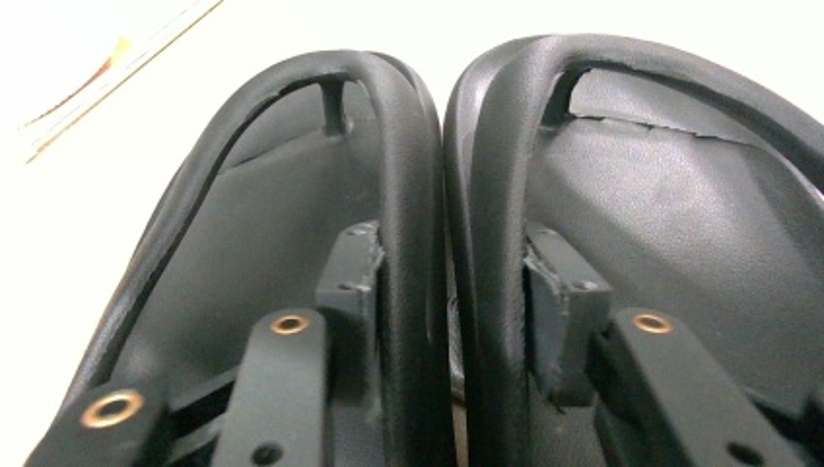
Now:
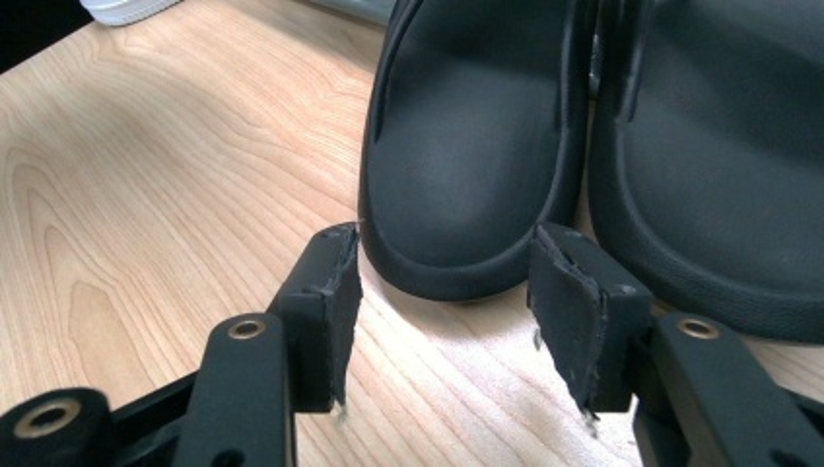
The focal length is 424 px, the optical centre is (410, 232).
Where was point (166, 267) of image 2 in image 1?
out of view
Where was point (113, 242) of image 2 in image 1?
out of view
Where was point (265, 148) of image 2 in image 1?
out of view
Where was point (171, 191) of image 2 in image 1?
out of view
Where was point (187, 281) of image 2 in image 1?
out of view
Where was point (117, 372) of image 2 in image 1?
out of view
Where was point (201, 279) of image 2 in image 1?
out of view
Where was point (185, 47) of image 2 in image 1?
out of view
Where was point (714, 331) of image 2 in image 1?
on the gripper
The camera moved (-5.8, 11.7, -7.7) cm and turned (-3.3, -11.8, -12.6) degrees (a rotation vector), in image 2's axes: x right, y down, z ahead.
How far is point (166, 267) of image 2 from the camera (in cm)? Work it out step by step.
Match in image 1: out of view, so can't triangulate
Estimated depth ≈ 21.1 cm
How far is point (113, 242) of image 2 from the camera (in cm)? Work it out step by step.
Match in image 1: out of view, so can't triangulate
Estimated depth ≈ 23.0 cm
